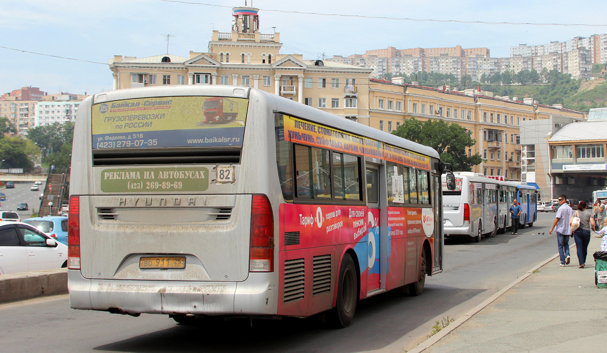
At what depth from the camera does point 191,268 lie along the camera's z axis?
6480mm

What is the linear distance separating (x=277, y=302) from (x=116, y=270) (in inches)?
69.7

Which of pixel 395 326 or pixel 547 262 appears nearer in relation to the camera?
pixel 395 326

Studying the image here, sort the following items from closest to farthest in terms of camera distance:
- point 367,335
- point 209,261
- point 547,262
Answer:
point 209,261 < point 367,335 < point 547,262

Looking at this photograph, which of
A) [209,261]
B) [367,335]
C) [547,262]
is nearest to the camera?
[209,261]

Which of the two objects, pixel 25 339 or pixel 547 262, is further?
pixel 547 262

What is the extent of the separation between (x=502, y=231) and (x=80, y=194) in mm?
32504

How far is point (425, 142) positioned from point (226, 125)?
73914 millimetres

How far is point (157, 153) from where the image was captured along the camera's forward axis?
6.69 m

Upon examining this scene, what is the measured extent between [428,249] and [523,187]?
30.1m

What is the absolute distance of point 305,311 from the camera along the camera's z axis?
23.3ft

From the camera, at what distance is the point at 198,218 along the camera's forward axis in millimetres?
6512

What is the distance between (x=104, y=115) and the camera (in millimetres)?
6973

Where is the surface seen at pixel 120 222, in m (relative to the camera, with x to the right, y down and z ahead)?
(-1.97, 0.50, 6.73)

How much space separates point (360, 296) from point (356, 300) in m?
0.14

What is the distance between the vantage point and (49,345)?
723cm

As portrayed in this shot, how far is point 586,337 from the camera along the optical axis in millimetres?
7199

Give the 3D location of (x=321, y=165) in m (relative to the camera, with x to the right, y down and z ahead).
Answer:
(0.22, -0.14, 7.71)

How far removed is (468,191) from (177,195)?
21480mm

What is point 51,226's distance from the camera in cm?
1855

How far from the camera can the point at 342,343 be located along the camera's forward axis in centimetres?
753

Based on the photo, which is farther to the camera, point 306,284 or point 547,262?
point 547,262

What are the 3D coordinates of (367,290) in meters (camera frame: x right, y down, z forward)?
(0.93, 1.65, 9.07)
